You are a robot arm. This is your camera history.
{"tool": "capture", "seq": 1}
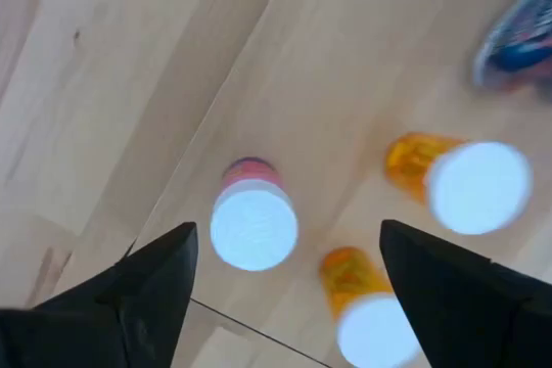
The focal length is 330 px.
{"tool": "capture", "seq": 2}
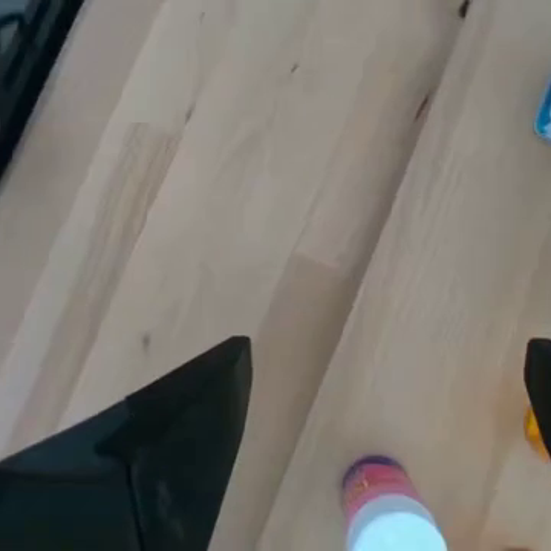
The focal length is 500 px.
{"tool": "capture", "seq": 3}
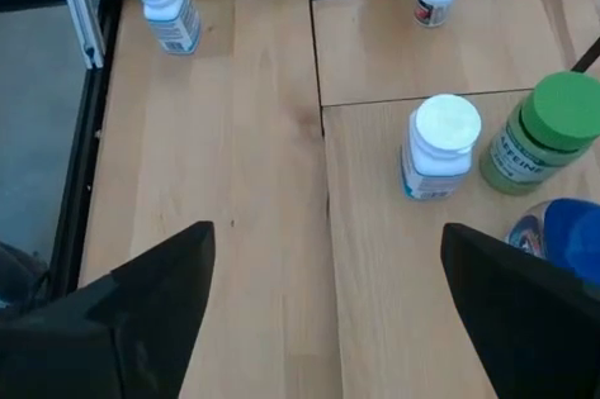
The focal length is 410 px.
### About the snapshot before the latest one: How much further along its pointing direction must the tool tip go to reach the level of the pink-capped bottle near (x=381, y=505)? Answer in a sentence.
The fingertips would draw level with the pink-capped bottle near (x=381, y=505) after a forward move of 6 centimeters.

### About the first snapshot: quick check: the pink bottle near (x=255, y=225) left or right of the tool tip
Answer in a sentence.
Compared with the jaws, the pink bottle near (x=255, y=225) is off to the left.

